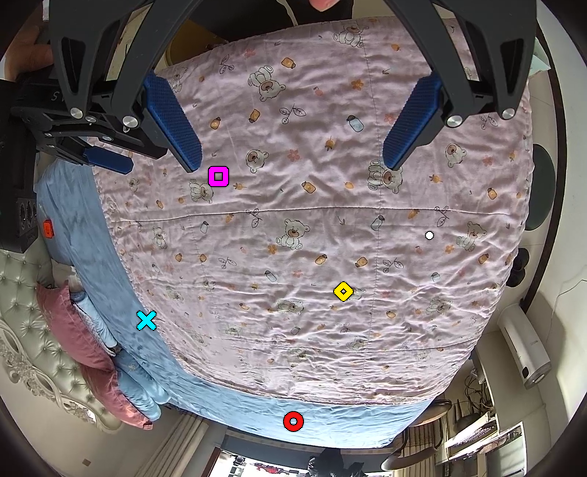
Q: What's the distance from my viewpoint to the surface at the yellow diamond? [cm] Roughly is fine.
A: approx. 41 cm
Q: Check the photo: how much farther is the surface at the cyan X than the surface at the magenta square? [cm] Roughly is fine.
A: approx. 31 cm
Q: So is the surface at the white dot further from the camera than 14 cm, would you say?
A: yes
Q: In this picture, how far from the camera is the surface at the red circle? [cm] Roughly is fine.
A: approx. 81 cm
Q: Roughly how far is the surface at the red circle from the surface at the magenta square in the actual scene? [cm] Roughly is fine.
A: approx. 111 cm
